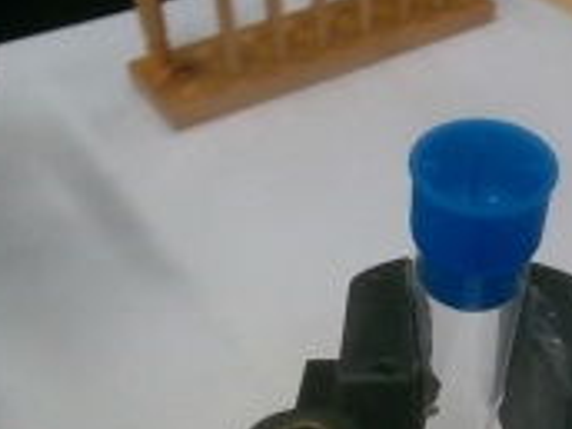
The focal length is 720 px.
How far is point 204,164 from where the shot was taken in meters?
0.400

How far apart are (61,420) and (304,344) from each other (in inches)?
3.78

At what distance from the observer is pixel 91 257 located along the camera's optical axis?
13.79 inches

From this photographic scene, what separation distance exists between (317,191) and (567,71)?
0.191 meters

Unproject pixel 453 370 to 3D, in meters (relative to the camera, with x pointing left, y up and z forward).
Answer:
(-0.020, -0.018, 0.081)

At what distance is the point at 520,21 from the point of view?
0.502m

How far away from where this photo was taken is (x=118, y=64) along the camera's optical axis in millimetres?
496

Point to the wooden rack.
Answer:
[300,1]

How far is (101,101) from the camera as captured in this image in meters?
0.461

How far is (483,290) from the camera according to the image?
0.072m

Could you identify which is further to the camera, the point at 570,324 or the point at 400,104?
the point at 400,104

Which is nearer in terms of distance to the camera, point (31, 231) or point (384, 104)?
point (31, 231)

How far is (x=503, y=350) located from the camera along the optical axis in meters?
0.081

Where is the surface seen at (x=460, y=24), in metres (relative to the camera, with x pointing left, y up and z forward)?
(-0.119, 0.127, 0.489)

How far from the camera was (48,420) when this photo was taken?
280 mm

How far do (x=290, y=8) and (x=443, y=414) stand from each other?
0.483m

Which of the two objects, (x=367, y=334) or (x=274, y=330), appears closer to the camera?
(x=367, y=334)

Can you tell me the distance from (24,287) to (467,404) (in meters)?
0.291
